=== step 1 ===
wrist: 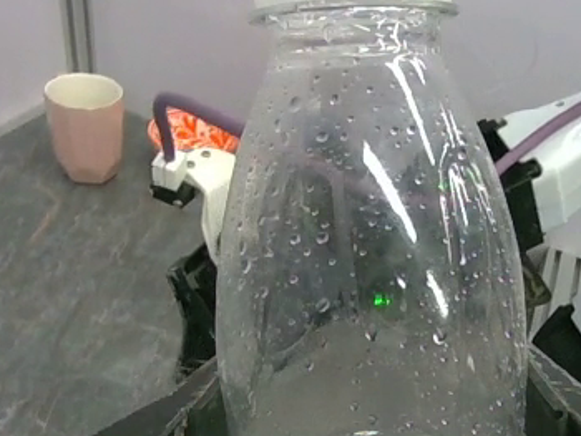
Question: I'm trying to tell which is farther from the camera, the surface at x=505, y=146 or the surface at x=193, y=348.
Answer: I'd go with the surface at x=193, y=348.

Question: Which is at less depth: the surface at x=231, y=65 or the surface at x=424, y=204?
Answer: Looks like the surface at x=424, y=204.

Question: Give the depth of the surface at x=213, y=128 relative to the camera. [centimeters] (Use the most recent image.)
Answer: 90.4 cm.

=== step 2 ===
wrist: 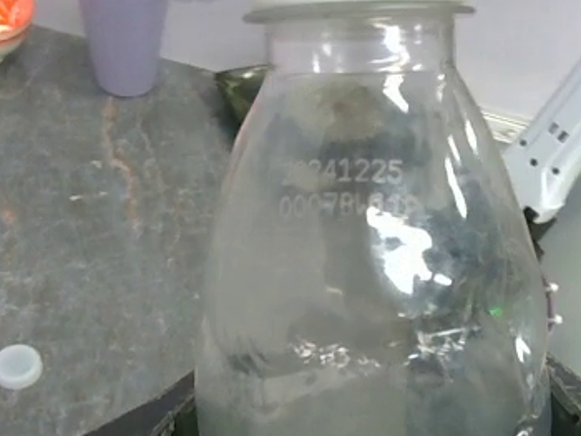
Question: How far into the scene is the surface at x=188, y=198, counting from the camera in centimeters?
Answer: Somewhere near 65.3 cm.

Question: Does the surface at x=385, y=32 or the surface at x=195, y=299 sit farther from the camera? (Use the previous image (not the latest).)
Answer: That's the surface at x=195, y=299.

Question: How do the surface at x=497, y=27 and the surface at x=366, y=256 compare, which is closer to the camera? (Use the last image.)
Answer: The surface at x=366, y=256 is closer.

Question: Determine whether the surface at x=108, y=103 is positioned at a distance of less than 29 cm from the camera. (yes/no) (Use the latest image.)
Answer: no

